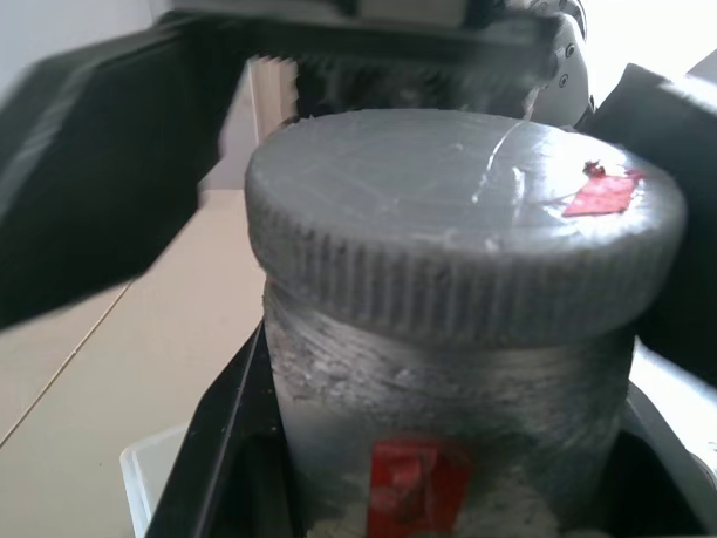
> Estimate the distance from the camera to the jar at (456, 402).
0.054 m
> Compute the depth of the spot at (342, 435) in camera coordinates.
0.056 m
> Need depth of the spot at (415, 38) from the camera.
0.075 m
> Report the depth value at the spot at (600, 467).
0.062 m
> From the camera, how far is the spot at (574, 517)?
0.063 m
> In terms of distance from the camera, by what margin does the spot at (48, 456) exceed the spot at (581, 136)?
0.191 m
